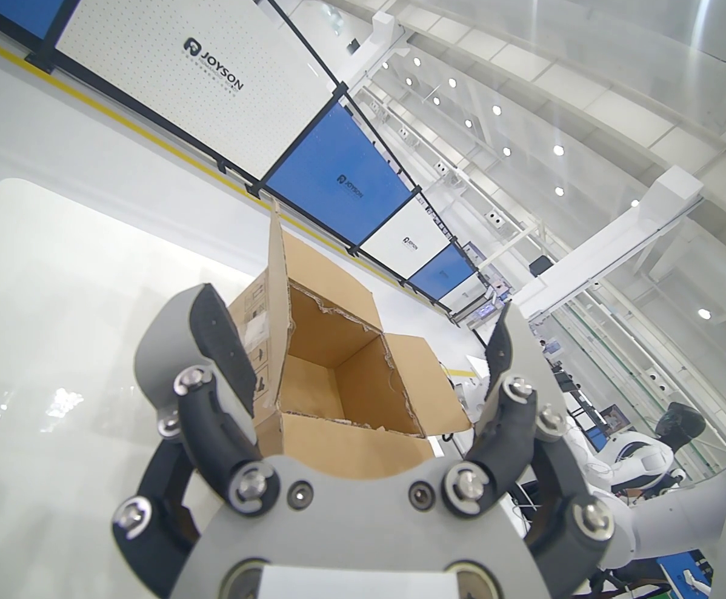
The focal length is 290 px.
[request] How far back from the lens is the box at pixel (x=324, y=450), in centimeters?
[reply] Approx. 31 cm
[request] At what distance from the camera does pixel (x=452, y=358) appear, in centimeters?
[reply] Approx. 446 cm
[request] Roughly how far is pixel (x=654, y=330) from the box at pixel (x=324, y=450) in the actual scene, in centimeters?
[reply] Approx. 1094 cm
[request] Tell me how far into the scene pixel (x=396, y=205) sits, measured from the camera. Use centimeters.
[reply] Approx. 332 cm
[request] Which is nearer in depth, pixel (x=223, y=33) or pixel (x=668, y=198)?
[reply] Pixel (x=223, y=33)
